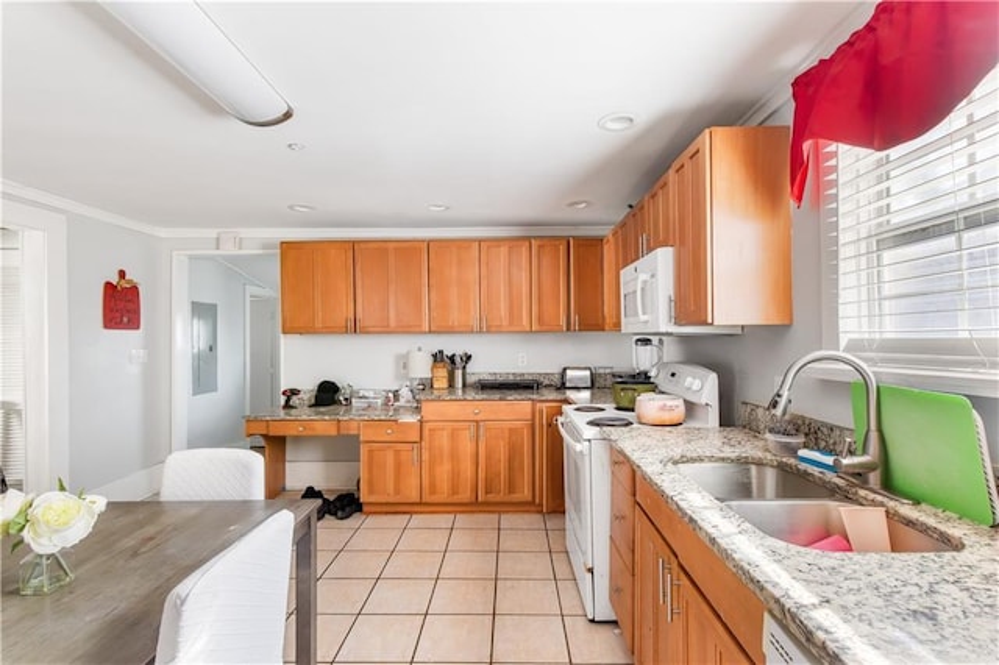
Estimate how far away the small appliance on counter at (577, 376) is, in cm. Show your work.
Endpoints: (561, 378), (593, 378)
True size: about 28.4 cm
Apparent size = 593 - 561 = 32 px
Focal length: about 460 px
Distance = focal length * true size / apparent size = 460 * 28.4 / 32 = 408.2 cm
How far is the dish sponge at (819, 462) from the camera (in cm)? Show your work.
Endpoints: (797, 454), (836, 466)
True size: about 12.7 cm
Apparent size = sqrt((836 - 797)^2 + (466 - 454)^2) = 41 px
Distance = focal length * true size / apparent size = 460 * 12.7 / 41 = 142.5 cm
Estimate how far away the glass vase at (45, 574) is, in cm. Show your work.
Endpoints: (19, 575), (73, 575)
True size: about 13.6 cm
Apparent size = 73 - 19 = 54 px
Distance = focal length * true size / apparent size = 460 * 13.6 / 54 = 115.9 cm
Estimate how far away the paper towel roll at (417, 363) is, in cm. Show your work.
Endpoints: (419, 347), (419, 379)
True size: about 28.6 cm
Apparent size = 379 - 347 = 32 px
Distance = focal length * true size / apparent size = 460 * 28.6 / 32 = 411.1 cm
